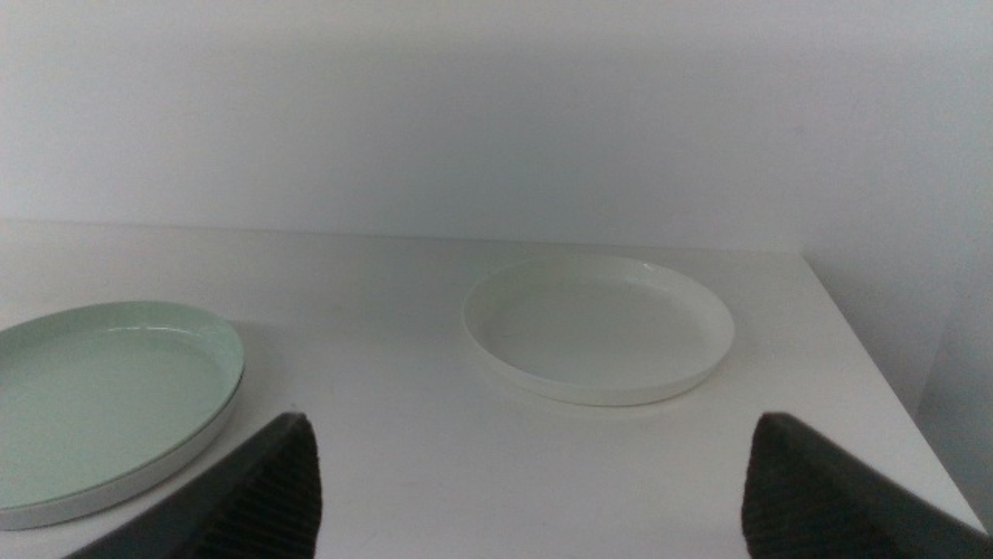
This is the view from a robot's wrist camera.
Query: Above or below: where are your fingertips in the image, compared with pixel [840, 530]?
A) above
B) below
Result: A) above
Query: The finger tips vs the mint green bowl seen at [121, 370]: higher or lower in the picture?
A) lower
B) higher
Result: A) lower
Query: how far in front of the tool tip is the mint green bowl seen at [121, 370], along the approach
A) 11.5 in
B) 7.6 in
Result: A) 11.5 in
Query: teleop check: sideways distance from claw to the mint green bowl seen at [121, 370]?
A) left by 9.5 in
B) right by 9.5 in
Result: A) left by 9.5 in
